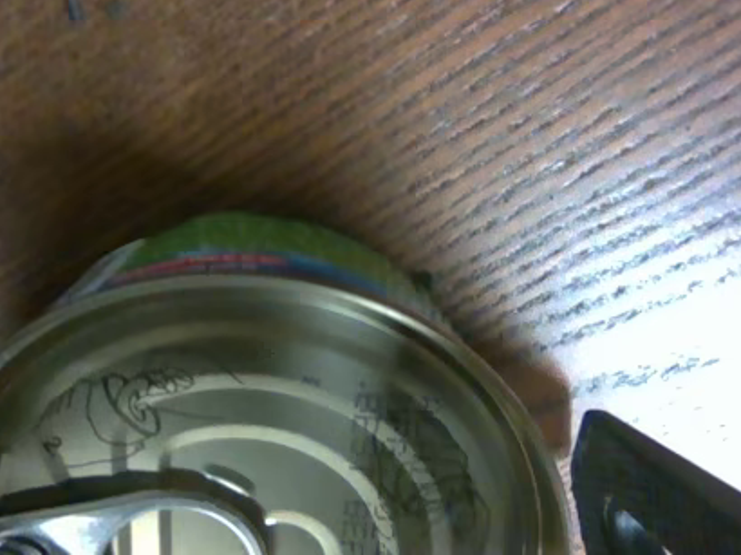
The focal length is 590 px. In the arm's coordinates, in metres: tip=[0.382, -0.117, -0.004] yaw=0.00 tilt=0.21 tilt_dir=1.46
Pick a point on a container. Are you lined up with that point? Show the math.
Container: at (241, 404)
Going straight down, the gripper lands at: (293, 442)
Error right in the picture ≈ -0.006 m
Error up in the picture ≈ 0.020 m
Picture right, in the arm's axes = (cos(yaw), sin(yaw)) = (cos(0.00), sin(0.00)) = (1.000, 0.000)
Picture up, in the arm's axes = (-sin(yaw), cos(yaw)) = (0.000, 1.000)
Move = error right × picture right + error up × picture up = -0.006 × (1.000, 0.000) + 0.020 × (0.000, 1.000) = (-0.006, 0.020) m
Goal = tip + move = (0.382, -0.117) + (-0.006, 0.020) = (0.376, -0.097) m
Distance to move = √((-0.006)² + 0.020²) = 0.021 m
Lined up (within 0.02 m)? 0.021 ≥ 0.02, so no
